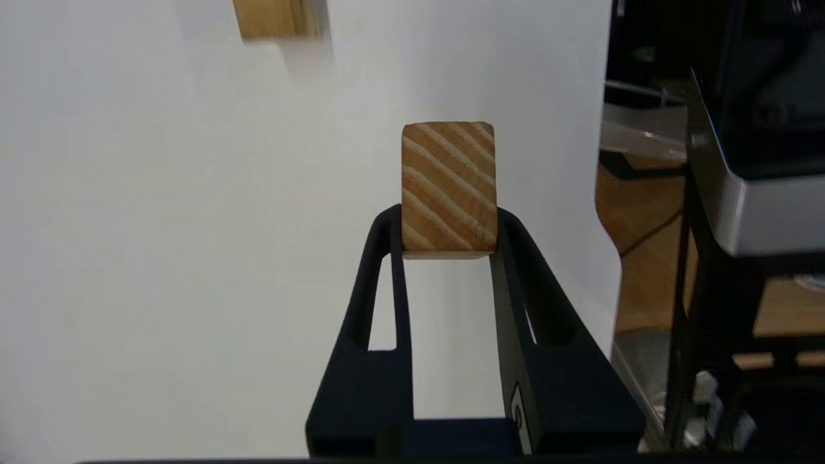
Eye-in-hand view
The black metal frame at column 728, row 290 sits 12.0 in from the camera.
